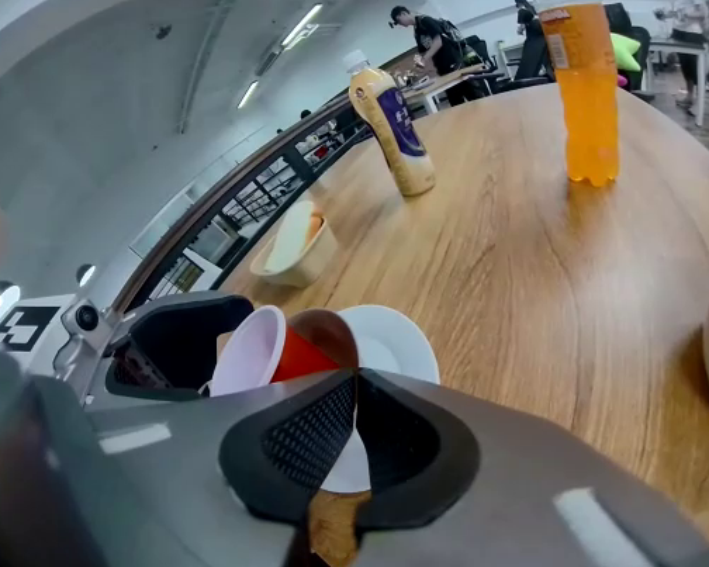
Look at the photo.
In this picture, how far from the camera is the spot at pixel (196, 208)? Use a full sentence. Looking through the camera, the spot at pixel (196, 208) is about 583 millimeters away.
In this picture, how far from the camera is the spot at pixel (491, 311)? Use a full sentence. Looking through the camera, the spot at pixel (491, 311) is about 146 millimeters away.
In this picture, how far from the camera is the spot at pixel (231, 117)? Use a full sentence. Looking through the camera, the spot at pixel (231, 117) is about 3782 millimeters away.
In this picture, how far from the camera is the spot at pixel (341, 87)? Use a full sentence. Looking through the camera, the spot at pixel (341, 87) is about 4042 millimeters away.
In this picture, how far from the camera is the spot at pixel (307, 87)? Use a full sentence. Looking through the camera, the spot at pixel (307, 87) is about 3883 millimeters away.
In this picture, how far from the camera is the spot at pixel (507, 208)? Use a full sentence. Looking through the camera, the spot at pixel (507, 208) is about 193 millimeters away.
